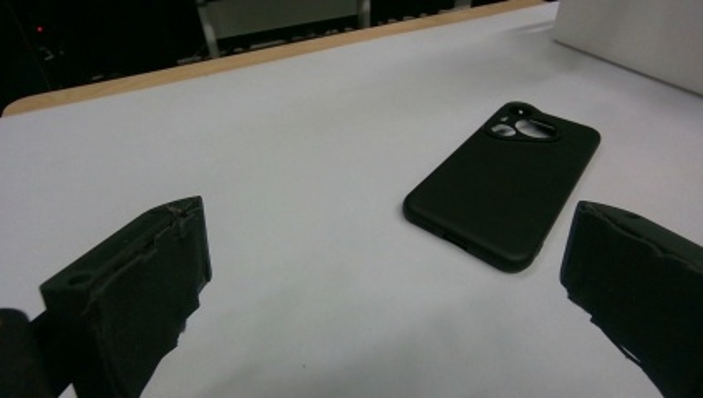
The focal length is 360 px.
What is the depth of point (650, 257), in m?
0.07
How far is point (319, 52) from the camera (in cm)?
41.3
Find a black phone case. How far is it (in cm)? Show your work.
Pixel: (486, 203)
Edge pixels: (456, 149), (561, 209)
Size in the image = √((561 − 456)² + (209 − 149)²) = 121 px
Real size ≈ 7.5 cm
Depth = focal length × real size / size in the image = 360 × 7.5 / 121 = 22.3 cm
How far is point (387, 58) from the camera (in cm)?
39.6
